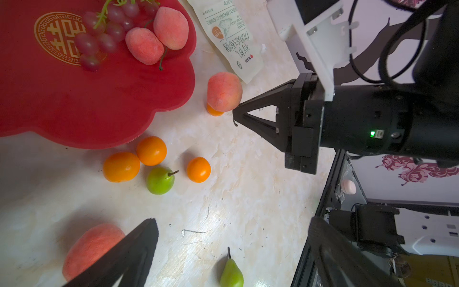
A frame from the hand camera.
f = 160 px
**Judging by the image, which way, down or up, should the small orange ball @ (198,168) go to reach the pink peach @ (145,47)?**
up

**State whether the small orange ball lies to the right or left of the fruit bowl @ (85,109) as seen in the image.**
right

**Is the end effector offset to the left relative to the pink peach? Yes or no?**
No.

